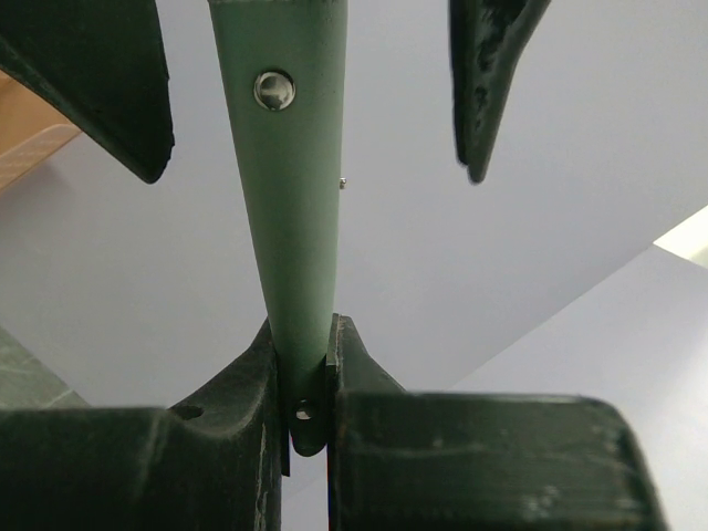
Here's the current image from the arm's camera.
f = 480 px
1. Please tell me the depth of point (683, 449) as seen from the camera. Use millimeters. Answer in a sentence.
The depth of point (683, 449) is 611 mm.
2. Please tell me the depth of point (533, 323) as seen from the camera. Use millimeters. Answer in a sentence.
The depth of point (533, 323) is 810 mm.
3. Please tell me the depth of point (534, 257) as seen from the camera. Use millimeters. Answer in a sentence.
The depth of point (534, 257) is 765 mm.
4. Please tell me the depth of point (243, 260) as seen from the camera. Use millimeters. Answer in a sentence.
The depth of point (243, 260) is 679 mm.
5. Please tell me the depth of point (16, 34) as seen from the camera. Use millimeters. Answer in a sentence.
The depth of point (16, 34) is 74 mm.
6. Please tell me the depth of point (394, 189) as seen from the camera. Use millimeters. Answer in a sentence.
The depth of point (394, 189) is 673 mm.
